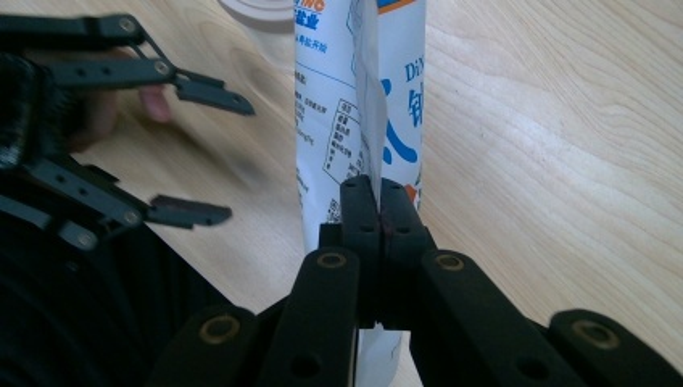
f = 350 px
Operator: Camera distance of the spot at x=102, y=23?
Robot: Roughly 15.4 centimeters
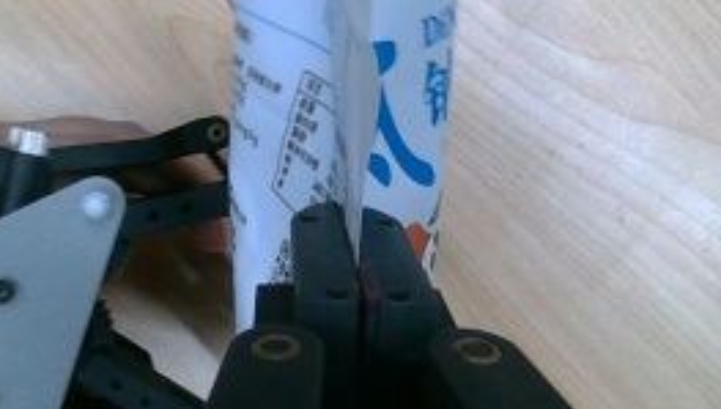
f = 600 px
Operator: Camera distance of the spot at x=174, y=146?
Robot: Roughly 17.1 centimeters
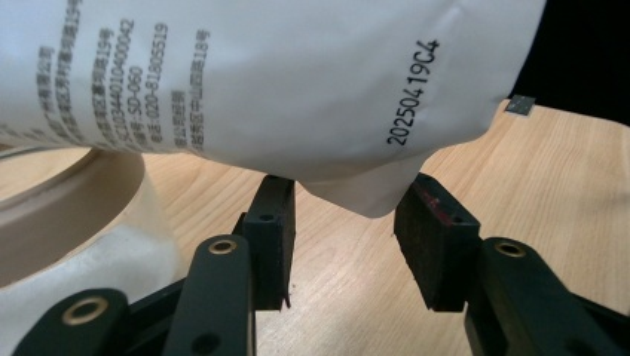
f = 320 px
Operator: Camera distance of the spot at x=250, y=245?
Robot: Roughly 7.1 centimeters
